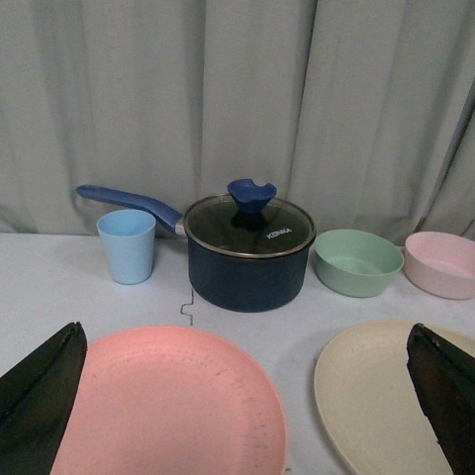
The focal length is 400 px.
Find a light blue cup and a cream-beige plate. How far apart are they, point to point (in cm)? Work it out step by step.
Light blue cup: at (134, 239), depth: about 50.1 cm
Cream-beige plate: at (357, 355), depth: about 42.6 cm
Difference across the image: about 28.4 cm
Depth difference = 50.1 - 42.6 = 7.5 cm
Distance = sqrt(difference across the image^2 + depth difference^2) = sqrt(28.4^2 + 7.5^2) = 29.4 cm
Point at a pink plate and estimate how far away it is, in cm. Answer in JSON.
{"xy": [173, 400], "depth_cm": 38.4}
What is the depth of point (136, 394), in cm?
38.9
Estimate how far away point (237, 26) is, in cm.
44.9
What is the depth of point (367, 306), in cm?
51.8
